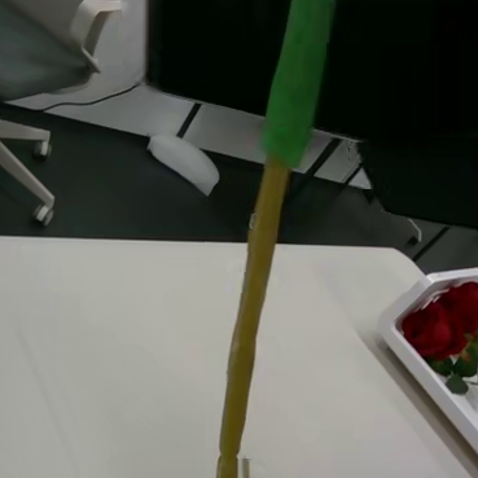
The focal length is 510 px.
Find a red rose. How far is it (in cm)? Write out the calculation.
Location: (432, 332)
Opposite edges: (415, 311), (453, 354)
Span in pixels = sqrt((453 - 415)**2 + (354 - 311)**2) = 57 px
True span ~ 7.8 cm
Distance = focal length * true span / span in pixels = 510 * 7.8 / 57 = 69.8 cm
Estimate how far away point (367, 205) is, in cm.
362.3
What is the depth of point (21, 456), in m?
0.35
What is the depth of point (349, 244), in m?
2.97
